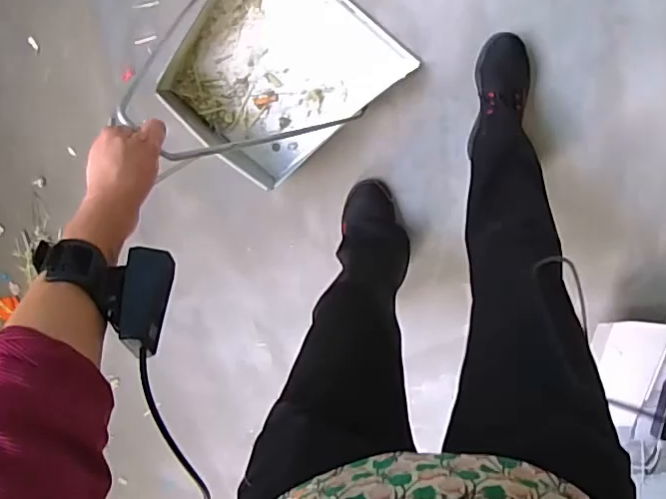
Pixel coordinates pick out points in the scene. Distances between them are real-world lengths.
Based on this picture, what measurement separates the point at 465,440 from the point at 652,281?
758 mm

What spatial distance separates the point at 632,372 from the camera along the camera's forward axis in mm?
1063

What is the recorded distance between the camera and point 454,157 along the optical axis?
3.363 ft

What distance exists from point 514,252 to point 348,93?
0.463 metres

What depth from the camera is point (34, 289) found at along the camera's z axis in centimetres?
36.9

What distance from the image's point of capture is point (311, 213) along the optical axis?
1109mm

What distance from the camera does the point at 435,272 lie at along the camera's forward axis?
115.3cm

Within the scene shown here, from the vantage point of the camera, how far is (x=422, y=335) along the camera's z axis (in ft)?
3.622

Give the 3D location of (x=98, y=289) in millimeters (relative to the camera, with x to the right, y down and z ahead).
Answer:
(-161, 27, 395)

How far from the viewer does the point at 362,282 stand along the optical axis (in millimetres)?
684

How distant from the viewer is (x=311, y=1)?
3.074 ft

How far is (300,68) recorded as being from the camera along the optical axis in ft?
3.243

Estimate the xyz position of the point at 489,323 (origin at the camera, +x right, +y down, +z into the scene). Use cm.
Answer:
(16.3, 7.9, 63.0)

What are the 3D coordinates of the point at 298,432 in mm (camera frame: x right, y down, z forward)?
(-34, 153, 508)
